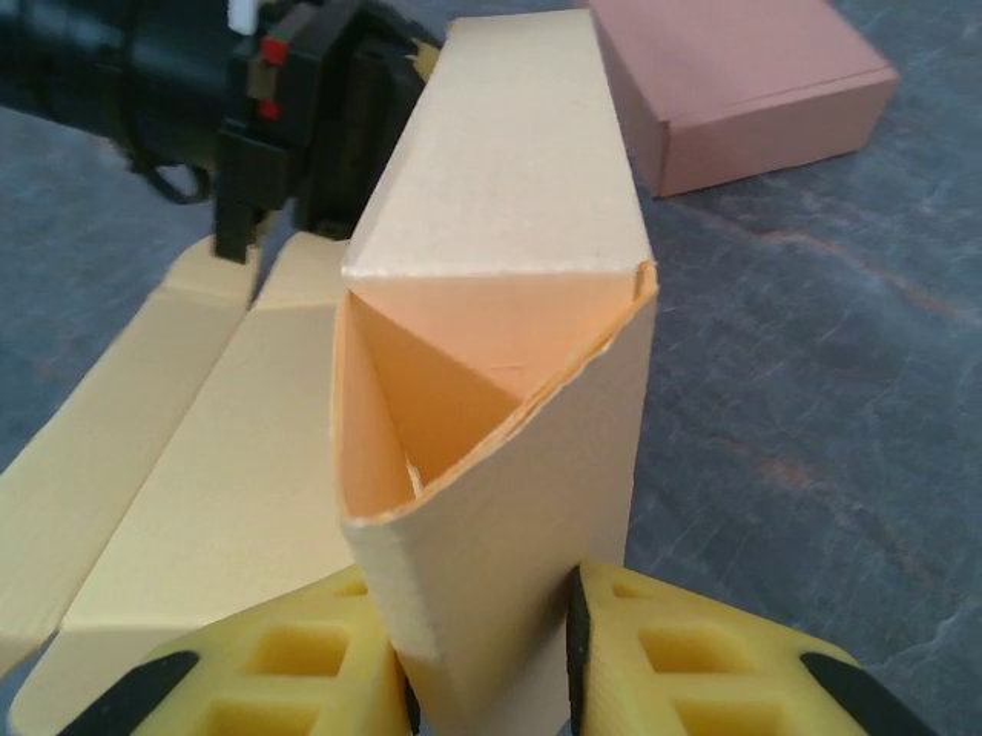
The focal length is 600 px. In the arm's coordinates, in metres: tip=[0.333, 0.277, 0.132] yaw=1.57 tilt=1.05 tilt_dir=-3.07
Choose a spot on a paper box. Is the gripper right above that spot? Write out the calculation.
Paper box: at (496, 315)
Where the gripper would land: (499, 588)
Error right in the picture ≈ 0.004 m
Error up in the picture ≈ 0.026 m
Picture right, in the arm's axes = (cos(yaw), sin(yaw)) = (cos(1.57), sin(1.57)) = (0.001, 1.000)
Picture up, in the arm's axes = (-sin(yaw), cos(yaw)) = (-1.000, 0.001)
Move = error right × picture right + error up × picture up = 0.004 × (0.001, 1.000) + 0.026 × (-1.000, 0.001) = (-0.026, 0.004) m
New position = tip + move = (0.333, 0.277) + (-0.026, 0.004) = (0.307, 0.281) m
Length of the move = √((-0.026)² + 0.004²) = 0.026 m
Lined up (within 0.02 m)? 0.026 ≥ 0.02, so no
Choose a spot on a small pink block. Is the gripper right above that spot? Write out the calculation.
Small pink block: at (731, 91)
Where the gripper would land: (499, 588)
Error right in the picture ≈ 0.095 m
Error up in the picture ≈ 0.222 m
Picture right, in the arm's axes = (cos(yaw), sin(yaw)) = (cos(1.57), sin(1.57)) = (0.001, 1.000)
Picture up, in the arm's axes = (-sin(yaw), cos(yaw)) = (-1.000, 0.001)
Move = error right × picture right + error up × picture up = 0.095 × (0.001, 1.000) + 0.222 × (-1.000, 0.001) = (-0.222, 0.095) m
New position = tip + move = (0.333, 0.277) + (-0.222, 0.095) = (0.111, 0.372) m
Length of the move = √((-0.222)² + 0.095²) = 0.241 m
Lined up (within 0.02 m)? 0.241 ≥ 0.02, so no
